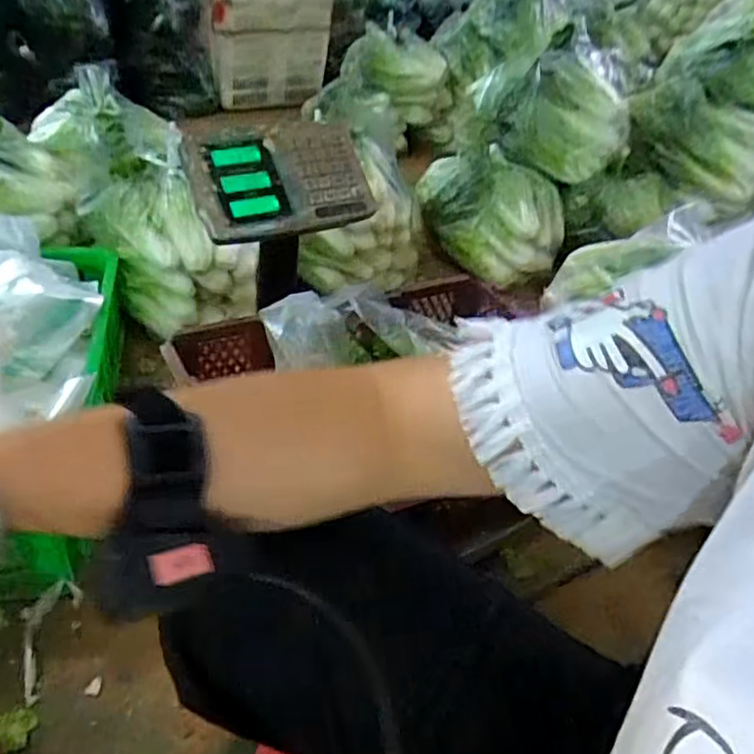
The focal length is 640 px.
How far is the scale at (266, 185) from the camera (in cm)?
82.7
